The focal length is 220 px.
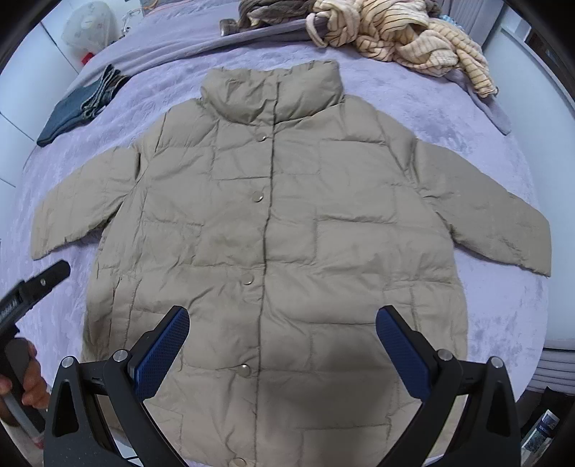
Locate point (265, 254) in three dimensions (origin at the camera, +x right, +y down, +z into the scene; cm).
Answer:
(-1.9, 1.0, 25.0)

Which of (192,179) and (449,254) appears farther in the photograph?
(192,179)

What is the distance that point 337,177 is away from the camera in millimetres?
271

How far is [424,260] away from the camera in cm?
22.7

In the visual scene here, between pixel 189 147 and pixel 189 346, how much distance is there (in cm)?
28.3

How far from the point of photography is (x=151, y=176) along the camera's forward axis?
0.948 ft

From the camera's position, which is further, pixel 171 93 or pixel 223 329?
pixel 171 93

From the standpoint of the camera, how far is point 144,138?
300 mm

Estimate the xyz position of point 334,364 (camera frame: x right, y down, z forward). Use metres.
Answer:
(0.055, 0.127, 0.205)

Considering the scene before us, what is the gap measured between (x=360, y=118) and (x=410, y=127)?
0.383 ft

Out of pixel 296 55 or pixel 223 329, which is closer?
pixel 223 329

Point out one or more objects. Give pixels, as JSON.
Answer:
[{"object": "purple bedspread", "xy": [484, 154]}]

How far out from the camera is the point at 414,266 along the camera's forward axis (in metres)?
0.23

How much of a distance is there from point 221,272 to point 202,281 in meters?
0.02

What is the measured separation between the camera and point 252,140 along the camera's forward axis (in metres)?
0.30

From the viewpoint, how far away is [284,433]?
0.17 metres

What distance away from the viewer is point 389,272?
0.23 m

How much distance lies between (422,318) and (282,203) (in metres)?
0.22
